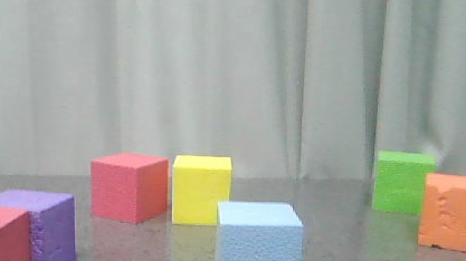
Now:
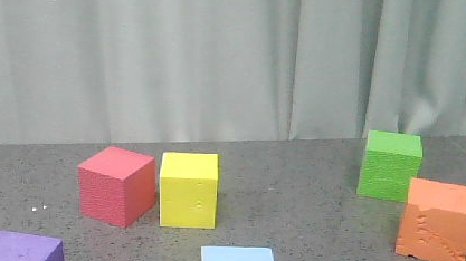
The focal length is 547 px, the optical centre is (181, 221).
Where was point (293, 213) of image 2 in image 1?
[308, 219]
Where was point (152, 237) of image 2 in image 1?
[164, 230]
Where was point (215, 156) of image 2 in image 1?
[227, 159]
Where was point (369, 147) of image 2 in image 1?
[381, 160]
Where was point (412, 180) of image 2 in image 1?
[428, 175]
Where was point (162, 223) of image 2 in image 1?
[174, 221]
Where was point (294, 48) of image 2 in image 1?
[301, 87]
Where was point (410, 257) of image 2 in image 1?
[434, 247]
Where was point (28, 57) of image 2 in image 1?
[49, 88]
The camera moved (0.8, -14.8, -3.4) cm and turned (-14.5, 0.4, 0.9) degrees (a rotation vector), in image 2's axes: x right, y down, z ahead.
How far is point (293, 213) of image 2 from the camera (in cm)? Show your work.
In image 1: (308, 219)
Lens distortion: small
Without the rotation = (308, 219) rotated by (14.5, -0.4, -0.9) degrees = (307, 75)
Disparity in y = 75 − 213 = -138 px
Pixels from centre = 75 − 221 = -146 px
Depth = (focal length × move down − pixels from centre × move ahead) / disparity = (547 × (-14.8) − (-146) × (-3.4)) / (-138) = (-8095.6 − 496.4) / (-138) = -8592 / (-138) = 62.3 cm
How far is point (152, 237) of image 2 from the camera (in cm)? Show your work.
In image 1: (164, 230)
Lens distortion: small
Without the rotation = (164, 230) rotated by (14.5, -0.4, -0.9) degrees = (159, 89)
Disparity in y = 89 − 237 = -148 px
Pixels from centre = 89 − 221 = -132 px
Depth = (focal length × move down − pixels from centre × move ahead) / disparity = (547 × (-14.8) − (-132) × (-3.4)) / (-148) = (-8095.6 − 448.8) / (-148) = -8544.4 / (-148) = 57.7 cm
